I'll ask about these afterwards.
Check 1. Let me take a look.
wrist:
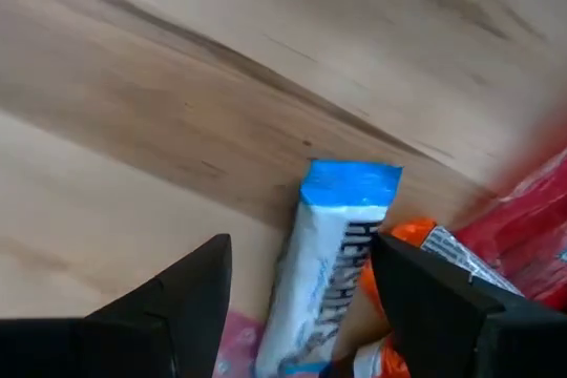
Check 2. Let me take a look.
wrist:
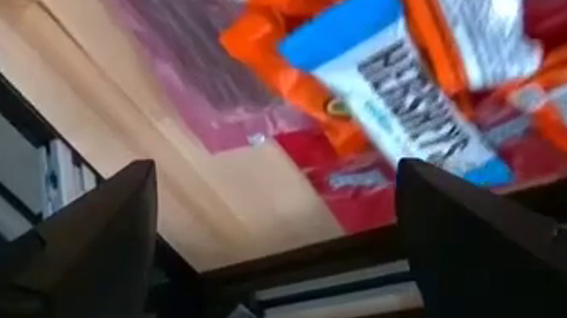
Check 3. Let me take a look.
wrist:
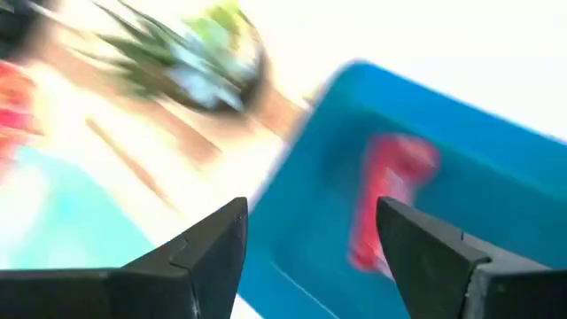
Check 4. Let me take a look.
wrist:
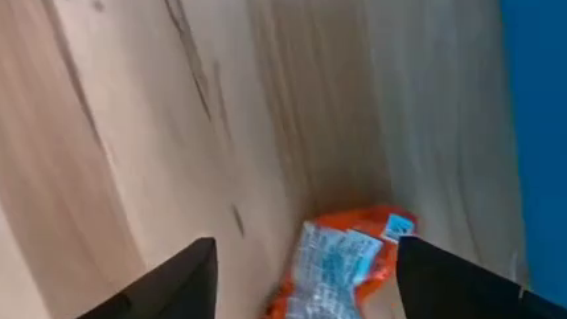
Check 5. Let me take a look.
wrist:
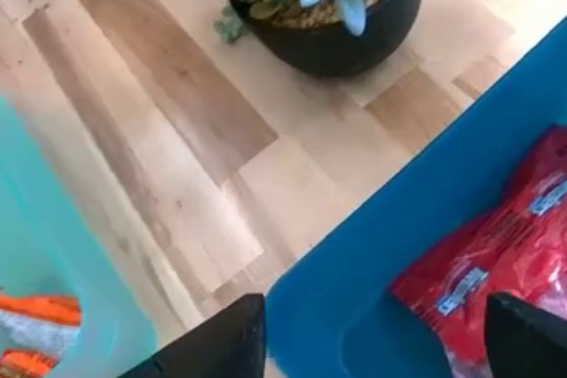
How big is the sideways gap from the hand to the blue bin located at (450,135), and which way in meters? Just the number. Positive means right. 0.030
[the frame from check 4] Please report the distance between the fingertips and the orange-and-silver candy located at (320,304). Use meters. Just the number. 0.025
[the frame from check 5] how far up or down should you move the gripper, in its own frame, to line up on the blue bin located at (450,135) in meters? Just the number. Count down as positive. -0.023
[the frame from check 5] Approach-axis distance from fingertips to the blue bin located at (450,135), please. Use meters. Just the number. 0.086
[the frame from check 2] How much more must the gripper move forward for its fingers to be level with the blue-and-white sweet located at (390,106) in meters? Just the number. 0.052
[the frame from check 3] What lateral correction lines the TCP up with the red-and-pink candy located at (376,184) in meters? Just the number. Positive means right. 0.058
